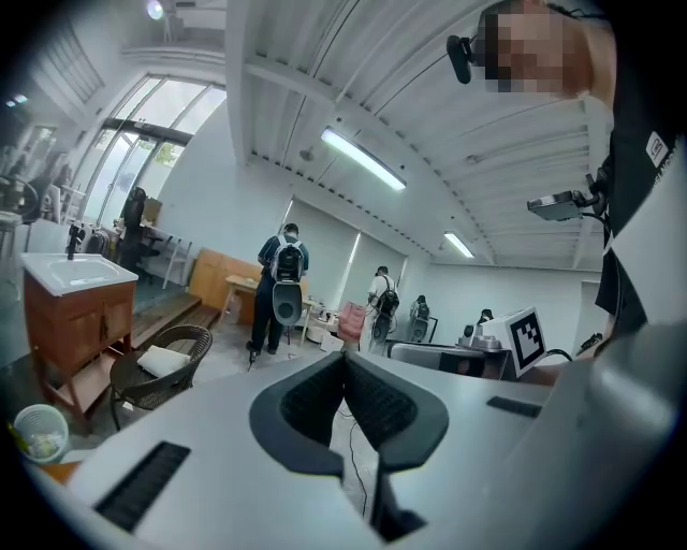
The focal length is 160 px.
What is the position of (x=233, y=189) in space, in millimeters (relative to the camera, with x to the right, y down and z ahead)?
(-2081, -1554, 2570)

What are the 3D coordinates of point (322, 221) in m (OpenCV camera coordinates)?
(-0.472, -1.136, 3.633)

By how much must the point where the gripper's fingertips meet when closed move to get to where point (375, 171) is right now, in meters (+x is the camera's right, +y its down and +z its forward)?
(0.400, -1.333, 1.767)

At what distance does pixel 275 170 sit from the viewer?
2892mm

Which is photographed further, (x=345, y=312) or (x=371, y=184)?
(x=345, y=312)

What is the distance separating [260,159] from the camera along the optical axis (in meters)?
2.696

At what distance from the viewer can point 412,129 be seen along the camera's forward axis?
1.436 m

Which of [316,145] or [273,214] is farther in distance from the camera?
[273,214]

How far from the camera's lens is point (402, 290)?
484.7cm

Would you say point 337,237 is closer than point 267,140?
No

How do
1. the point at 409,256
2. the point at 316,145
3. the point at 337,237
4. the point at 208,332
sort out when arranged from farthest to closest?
1. the point at 409,256
2. the point at 337,237
3. the point at 316,145
4. the point at 208,332

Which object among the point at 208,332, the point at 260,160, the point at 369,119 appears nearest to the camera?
the point at 208,332

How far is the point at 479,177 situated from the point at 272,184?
139.83 inches

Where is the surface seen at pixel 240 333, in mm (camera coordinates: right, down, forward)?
(-1564, 955, 2177)

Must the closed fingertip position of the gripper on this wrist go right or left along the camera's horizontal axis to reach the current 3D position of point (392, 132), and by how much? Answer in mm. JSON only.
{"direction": "right", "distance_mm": 581}

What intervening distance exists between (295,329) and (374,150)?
3545 mm

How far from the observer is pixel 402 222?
12.693 ft

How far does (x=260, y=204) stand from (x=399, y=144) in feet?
8.576

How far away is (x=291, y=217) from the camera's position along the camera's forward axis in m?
3.284

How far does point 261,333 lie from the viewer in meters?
1.842

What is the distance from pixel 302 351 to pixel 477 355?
2.760 meters

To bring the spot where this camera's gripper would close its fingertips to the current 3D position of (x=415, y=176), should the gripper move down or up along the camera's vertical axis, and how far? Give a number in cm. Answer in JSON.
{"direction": "up", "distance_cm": 150.4}

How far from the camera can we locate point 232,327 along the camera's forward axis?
2.244 meters

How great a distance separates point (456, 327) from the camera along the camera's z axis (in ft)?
12.881

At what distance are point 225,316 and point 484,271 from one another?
617.4cm

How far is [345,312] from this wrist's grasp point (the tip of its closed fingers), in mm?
3539

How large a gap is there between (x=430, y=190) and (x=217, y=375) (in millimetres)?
3722
